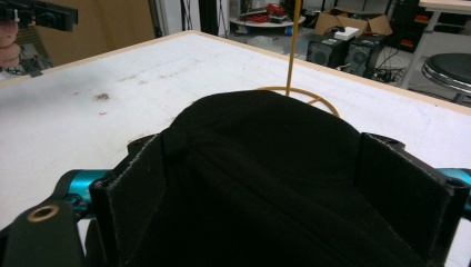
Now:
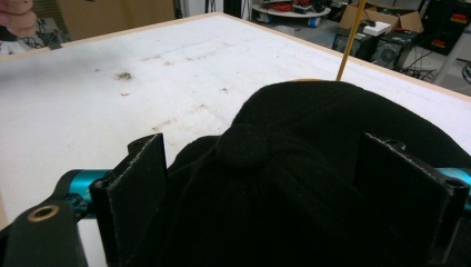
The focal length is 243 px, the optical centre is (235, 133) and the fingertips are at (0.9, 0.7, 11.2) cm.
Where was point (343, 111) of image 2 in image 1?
[261, 113]
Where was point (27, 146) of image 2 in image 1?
[13, 166]
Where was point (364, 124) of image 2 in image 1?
[279, 121]
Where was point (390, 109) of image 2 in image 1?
[299, 108]
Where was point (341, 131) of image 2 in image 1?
[259, 128]
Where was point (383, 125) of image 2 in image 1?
[294, 121]
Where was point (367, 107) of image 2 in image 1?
[280, 108]
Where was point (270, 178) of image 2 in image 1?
[190, 162]
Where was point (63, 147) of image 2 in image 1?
[47, 164]
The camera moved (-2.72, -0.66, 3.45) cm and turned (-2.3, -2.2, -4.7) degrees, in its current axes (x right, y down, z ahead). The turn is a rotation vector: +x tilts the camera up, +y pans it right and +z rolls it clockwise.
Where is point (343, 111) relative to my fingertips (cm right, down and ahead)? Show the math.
Same point in image 1: (261, 113)
Lens distortion: small
Without the rotation = (261, 113) rotated by (2.3, 2.2, 4.7) degrees = (273, 106)
Parallax in x = 273 - 343 = -70 px
Pixels from centre = 273 - 235 = 38 px
Depth = (focal length * move right - pixels from centre * move ahead) / parallax = (243 * (-2.72) - 38 * 3.45) / (-70) = (-660.96 - 131.1) / (-70) = -792.06 / (-70) = 11.3 cm
Right of the camera = (x - centre x) * depth / focal length = (343 - 235) * 11.3 / 243 = 5.0 cm
Down from the camera = (y - centre y) * depth / focal length = (111 - 133) * 11.3 / 243 = -1.0 cm
Offset = (right, down, depth) - fingertips = (5.0, -1.0, 11.3) - (0.9, 0.7, 11.2) = (4.1, -1.7, 0.1) cm
Would the fingertips close on that exact spot? maybe
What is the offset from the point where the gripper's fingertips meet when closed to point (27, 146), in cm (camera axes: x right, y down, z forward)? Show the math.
Same point in image 1: (13, 166)
Lens distortion: small
Without the rotation = (13, 166) rotated by (2.3, 2.2, 4.7) degrees = (29, 138)
Parallax in y = 138 - 146 = -8 px, too small to triangulate
Depth by eye: about 24.8 cm
Right of the camera: about -21.5 cm
Down from the camera: about 1.4 cm
Offset = (right, down, depth) - fingertips = (-21.5, 1.4, 24.8) - (0.9, 0.7, 11.2) = (-22.4, 0.7, 13.6) cm
Would the fingertips close on that exact spot? no
